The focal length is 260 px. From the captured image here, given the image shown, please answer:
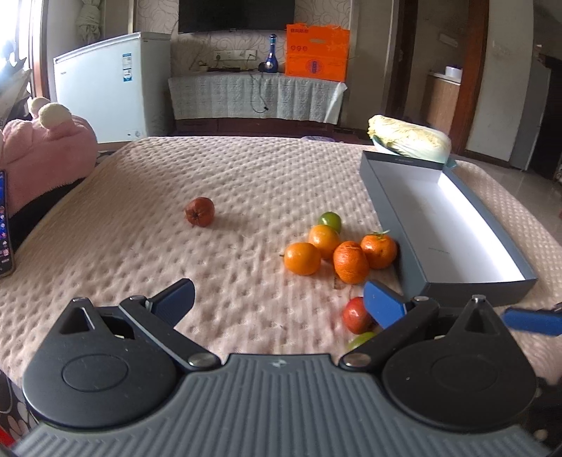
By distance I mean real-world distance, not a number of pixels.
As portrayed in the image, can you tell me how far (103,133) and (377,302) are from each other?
78.58 inches

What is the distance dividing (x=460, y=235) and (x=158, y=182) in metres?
0.45

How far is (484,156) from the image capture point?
7.135ft

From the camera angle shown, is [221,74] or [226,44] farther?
[226,44]

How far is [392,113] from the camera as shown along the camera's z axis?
3.03 metres

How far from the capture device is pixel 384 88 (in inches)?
73.65

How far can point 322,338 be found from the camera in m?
0.19

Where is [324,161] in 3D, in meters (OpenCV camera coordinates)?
(0.081, -0.107, 0.471)

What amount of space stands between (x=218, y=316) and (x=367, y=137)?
2183 mm

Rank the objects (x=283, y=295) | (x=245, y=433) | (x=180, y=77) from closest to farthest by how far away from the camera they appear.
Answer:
(x=245, y=433), (x=283, y=295), (x=180, y=77)

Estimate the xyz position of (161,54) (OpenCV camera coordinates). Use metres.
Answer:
(-0.865, -1.198, 1.479)

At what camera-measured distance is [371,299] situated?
0.438ft

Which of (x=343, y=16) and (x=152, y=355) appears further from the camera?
(x=343, y=16)

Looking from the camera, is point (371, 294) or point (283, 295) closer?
point (371, 294)

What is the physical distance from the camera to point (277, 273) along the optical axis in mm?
245

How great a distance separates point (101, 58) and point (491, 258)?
2033mm

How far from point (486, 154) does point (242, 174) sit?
2.98m

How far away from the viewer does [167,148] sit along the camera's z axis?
19.12 inches

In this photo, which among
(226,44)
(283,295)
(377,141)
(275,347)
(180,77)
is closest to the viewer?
(275,347)

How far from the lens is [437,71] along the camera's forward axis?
8.682ft

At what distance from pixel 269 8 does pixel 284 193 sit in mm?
1896

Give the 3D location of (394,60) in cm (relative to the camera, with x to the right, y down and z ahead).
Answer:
(93.4, -130.8, 172.1)

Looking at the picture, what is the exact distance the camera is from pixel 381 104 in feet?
6.40
